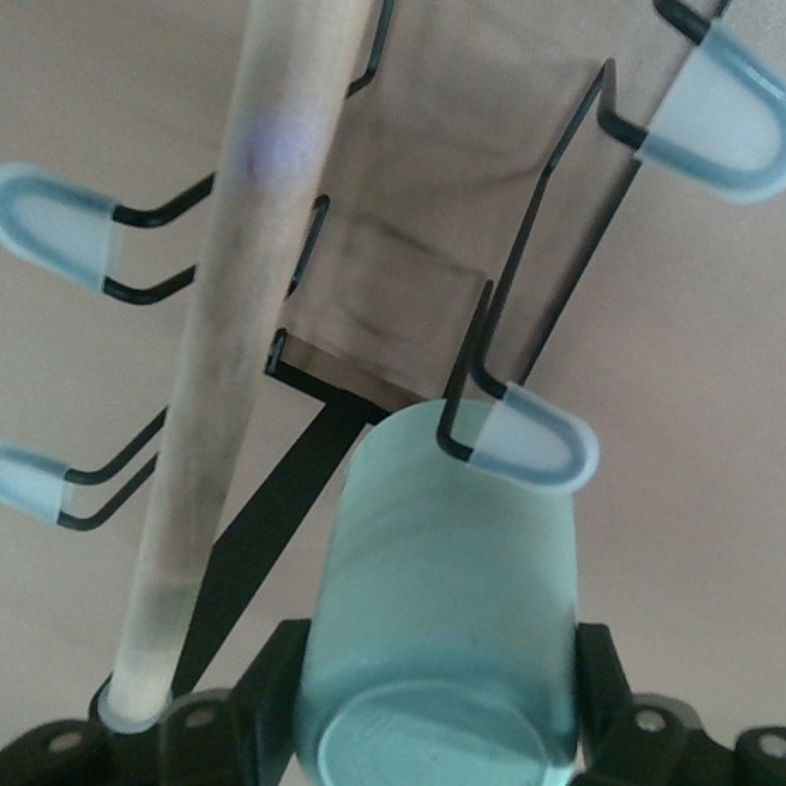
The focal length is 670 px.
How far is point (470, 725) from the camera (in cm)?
12.1
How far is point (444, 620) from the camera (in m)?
0.12
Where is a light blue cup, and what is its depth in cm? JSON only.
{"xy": [437, 702], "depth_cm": 11.9}
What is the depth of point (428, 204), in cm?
26.0
